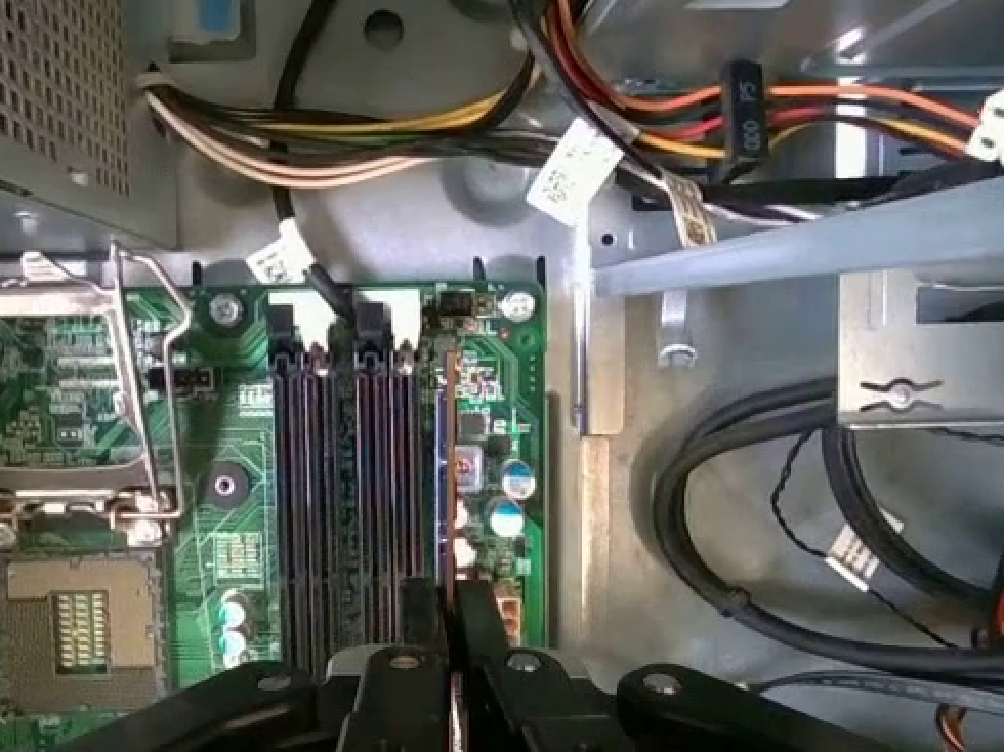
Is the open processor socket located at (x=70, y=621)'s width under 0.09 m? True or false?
true
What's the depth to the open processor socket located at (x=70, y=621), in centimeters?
20.3
